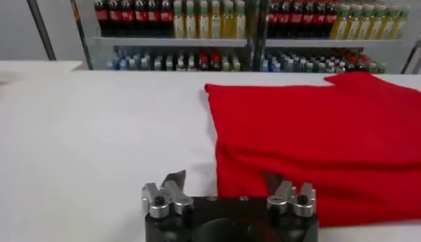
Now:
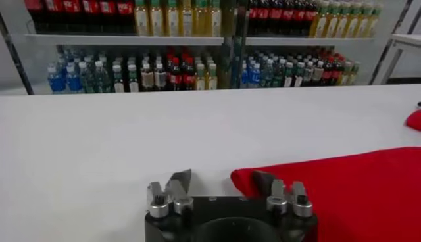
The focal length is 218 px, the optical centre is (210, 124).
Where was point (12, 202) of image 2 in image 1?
[99, 111]
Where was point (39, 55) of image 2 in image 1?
[102, 53]
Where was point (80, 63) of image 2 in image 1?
[130, 60]
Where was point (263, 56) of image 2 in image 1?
[285, 56]
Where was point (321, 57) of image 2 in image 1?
[344, 58]
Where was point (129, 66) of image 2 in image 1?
[167, 63]
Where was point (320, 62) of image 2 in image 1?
[341, 63]
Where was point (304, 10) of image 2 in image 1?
[324, 14]
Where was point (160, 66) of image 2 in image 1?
[192, 63]
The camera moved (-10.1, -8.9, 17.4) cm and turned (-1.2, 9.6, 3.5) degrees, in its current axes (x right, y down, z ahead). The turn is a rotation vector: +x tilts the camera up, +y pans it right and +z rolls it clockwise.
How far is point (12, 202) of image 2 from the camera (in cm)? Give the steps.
Same point in image 1: (99, 111)
Lens distortion: small
Without the rotation = (99, 111) rotated by (1.2, -9.6, -3.5) degrees = (47, 113)
Shift in y = 113 - 202 = -89 px
Pixels from centre = 113 - 124 = -11 px
Depth = (focal length * move down - pixels from centre * move ahead) / shift = (218 * (-8.9) - (-11) * 17.4) / (-89) = (-1940.2 - (-191.4)) / (-89) = -1748.8 / (-89) = 19.6 cm
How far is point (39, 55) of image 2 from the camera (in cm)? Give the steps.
Same point in image 1: (102, 53)
Lens distortion: small
Without the rotation = (102, 53) rotated by (1.2, -9.6, -3.5) degrees = (46, 49)
Shift in x = 46 - 39 = 7 px, too small to triangulate
Estimated depth ~ 98.4 cm
